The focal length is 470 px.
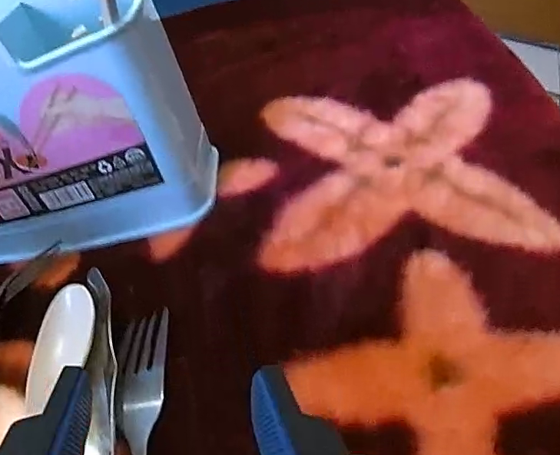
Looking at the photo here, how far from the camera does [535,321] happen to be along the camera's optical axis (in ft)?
0.491

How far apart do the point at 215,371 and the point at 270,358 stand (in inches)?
0.79

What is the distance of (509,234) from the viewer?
7.21 inches

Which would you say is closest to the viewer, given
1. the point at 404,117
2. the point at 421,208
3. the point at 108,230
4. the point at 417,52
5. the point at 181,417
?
the point at 181,417

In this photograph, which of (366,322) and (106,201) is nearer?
(366,322)

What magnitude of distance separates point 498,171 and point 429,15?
180 mm

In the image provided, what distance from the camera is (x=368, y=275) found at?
0.182m

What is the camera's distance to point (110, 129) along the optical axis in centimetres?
18.5

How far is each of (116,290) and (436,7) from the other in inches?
12.64

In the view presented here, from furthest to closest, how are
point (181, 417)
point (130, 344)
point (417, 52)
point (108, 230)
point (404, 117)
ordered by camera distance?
point (417, 52) → point (404, 117) → point (108, 230) → point (130, 344) → point (181, 417)

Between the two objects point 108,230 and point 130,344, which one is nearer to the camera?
point 130,344

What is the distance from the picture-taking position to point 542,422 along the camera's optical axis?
4.94 inches

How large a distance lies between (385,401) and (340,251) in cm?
7.0

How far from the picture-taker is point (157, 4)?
0.990 metres

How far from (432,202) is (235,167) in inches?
4.11

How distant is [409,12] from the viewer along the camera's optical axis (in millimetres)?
337

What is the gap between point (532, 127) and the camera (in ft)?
0.750

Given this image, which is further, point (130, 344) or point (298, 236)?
point (298, 236)

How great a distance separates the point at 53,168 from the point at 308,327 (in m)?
0.131

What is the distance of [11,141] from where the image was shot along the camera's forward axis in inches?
6.96

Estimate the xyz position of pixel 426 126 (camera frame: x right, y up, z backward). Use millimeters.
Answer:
(81, 54, -243)

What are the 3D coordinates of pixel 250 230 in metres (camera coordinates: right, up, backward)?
(-0.013, -0.002, -0.215)

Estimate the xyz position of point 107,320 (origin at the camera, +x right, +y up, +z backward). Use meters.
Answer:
(-0.067, -0.037, -0.173)
